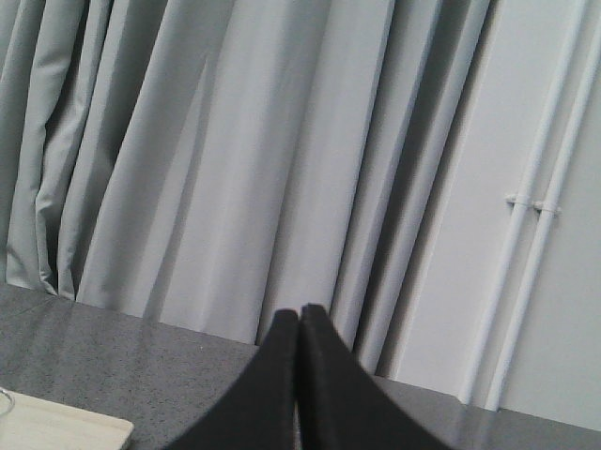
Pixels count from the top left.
the spot at 541,145 depth value = 75 cm
the spot at 143,126 camera range = 72 cm
the spot at 499,202 observed depth = 77 cm
